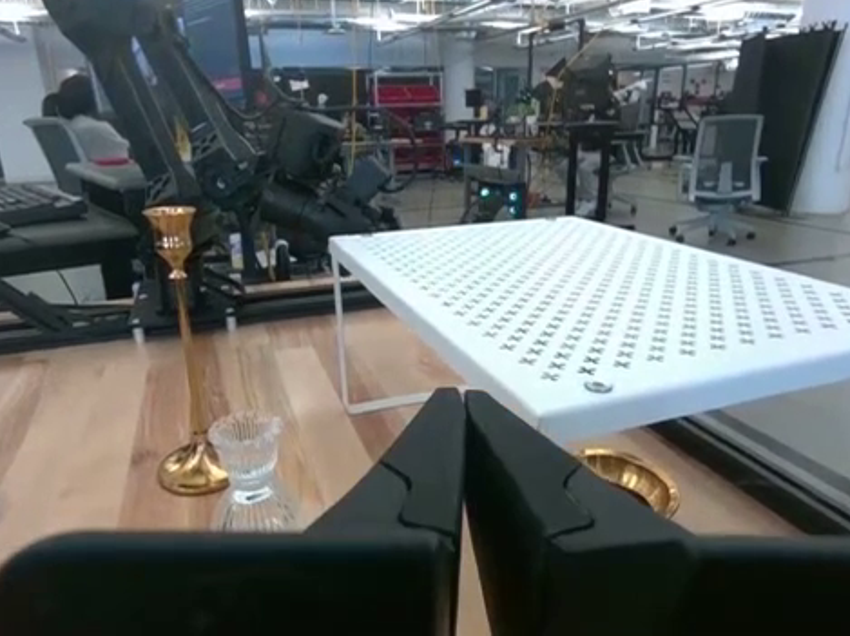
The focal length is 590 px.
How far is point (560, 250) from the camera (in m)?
0.409
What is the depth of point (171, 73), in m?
0.639
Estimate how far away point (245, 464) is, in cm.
30.2
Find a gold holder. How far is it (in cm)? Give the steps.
Location: (191, 475)
Endpoints: (178, 208), (193, 495)
Size in the image = sqrt((193 - 178)^2 + (495 - 208)^2) = 287 px
Actual size: about 19.5 cm
Depth = focal length * actual size / size in the image = 590 * 19.5 / 287 = 40.1 cm
